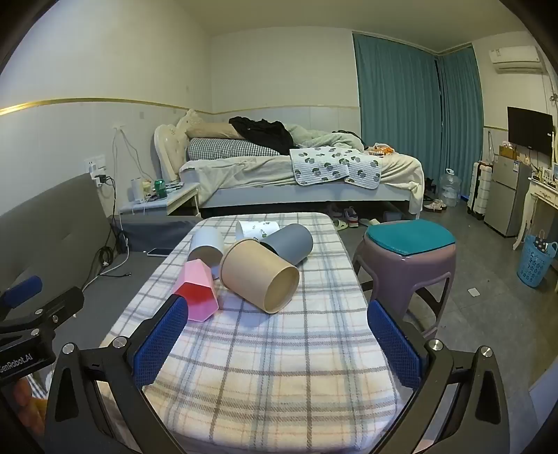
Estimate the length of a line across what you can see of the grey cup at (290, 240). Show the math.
True span ≈ 7.2 cm
Opposite edges: (276, 231), (309, 253)
Span in pixels = √((309 − 276)² + (253 − 231)²) = 40 px
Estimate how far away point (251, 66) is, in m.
2.321
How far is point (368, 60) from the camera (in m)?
2.207
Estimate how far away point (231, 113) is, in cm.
261.4
